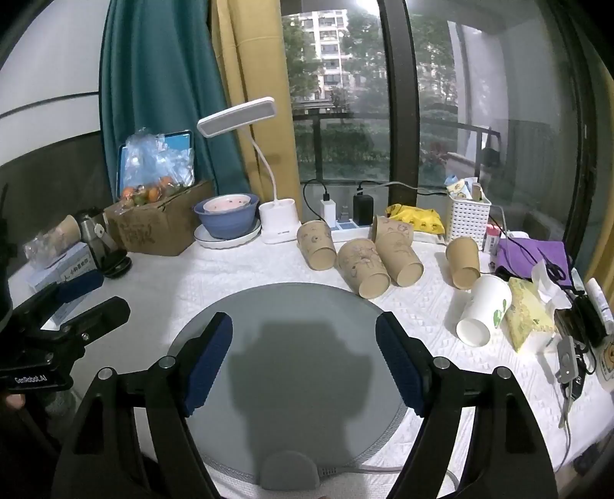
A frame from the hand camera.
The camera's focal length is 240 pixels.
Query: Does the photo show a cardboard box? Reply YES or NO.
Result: YES.
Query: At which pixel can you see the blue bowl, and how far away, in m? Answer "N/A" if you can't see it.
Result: (226, 218), 0.501m
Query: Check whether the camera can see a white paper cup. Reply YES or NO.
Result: YES.
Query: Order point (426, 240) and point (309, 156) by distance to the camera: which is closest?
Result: point (426, 240)
